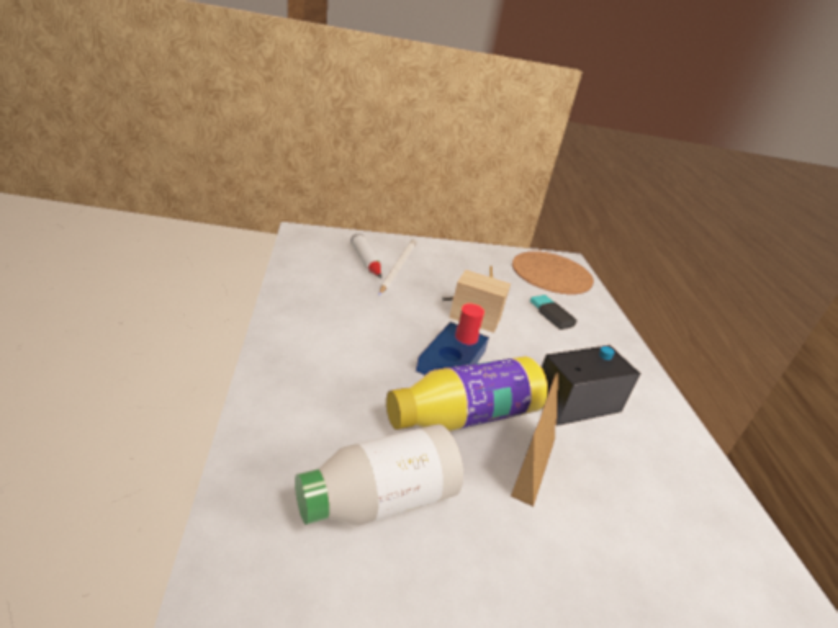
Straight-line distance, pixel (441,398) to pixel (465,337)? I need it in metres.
0.11
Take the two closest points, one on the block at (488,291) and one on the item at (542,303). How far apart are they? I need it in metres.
0.05
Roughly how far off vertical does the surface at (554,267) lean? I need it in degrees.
90
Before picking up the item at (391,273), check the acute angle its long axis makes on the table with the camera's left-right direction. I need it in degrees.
76
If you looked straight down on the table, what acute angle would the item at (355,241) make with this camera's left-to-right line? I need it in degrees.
68
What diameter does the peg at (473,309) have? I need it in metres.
0.02
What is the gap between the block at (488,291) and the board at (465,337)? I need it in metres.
0.03
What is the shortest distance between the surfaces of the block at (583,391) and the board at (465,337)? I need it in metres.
0.06
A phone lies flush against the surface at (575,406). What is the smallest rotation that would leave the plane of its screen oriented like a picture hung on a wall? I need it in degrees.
0
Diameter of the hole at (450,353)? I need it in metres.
0.02
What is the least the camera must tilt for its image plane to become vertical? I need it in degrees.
33
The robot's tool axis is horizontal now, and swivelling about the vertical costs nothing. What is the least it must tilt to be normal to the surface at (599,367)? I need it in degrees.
89
